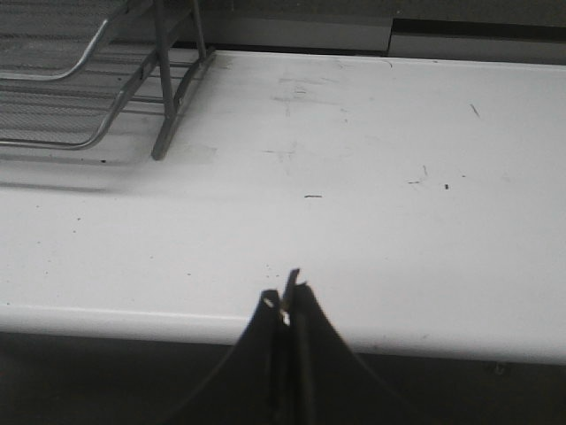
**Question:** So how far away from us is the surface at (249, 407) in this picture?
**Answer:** About 6.5 centimeters.

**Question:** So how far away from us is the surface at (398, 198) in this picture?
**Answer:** About 38.5 centimeters.

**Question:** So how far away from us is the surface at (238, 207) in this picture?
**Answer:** About 36.9 centimeters.

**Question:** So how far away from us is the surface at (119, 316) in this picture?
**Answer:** About 28.2 centimeters.

